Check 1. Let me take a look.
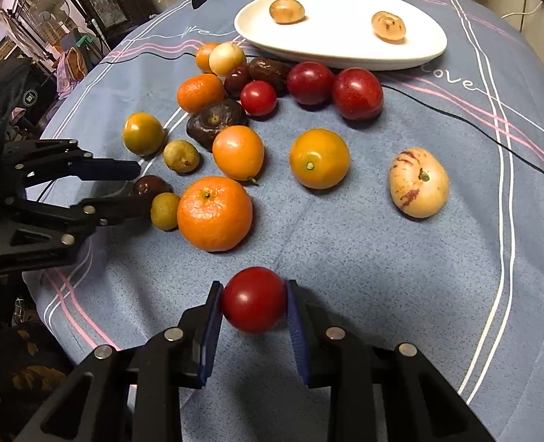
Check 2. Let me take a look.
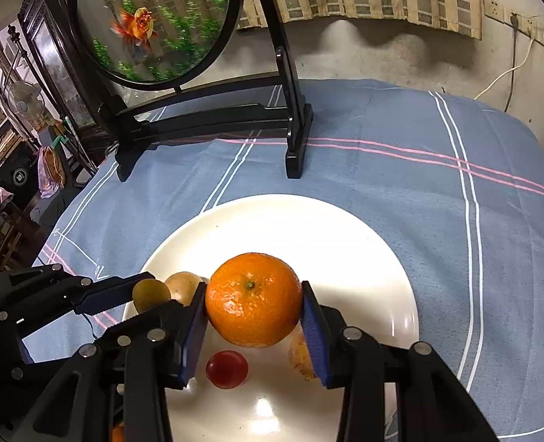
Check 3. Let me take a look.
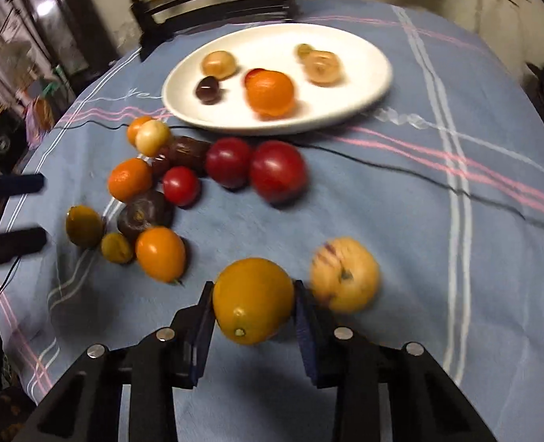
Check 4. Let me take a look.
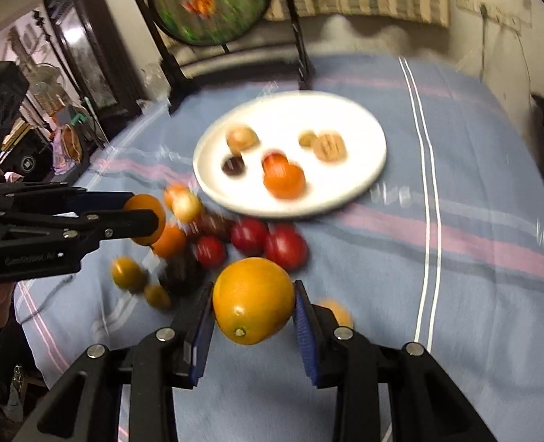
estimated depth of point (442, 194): 22.8 cm
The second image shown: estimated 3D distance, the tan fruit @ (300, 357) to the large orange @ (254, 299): 9.2 cm
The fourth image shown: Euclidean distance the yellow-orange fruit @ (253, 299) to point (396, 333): 14.7 cm
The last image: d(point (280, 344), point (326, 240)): 10.8 cm
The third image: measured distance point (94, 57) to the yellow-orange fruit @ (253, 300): 171.6 cm
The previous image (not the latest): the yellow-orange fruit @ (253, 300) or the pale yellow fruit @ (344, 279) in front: the yellow-orange fruit
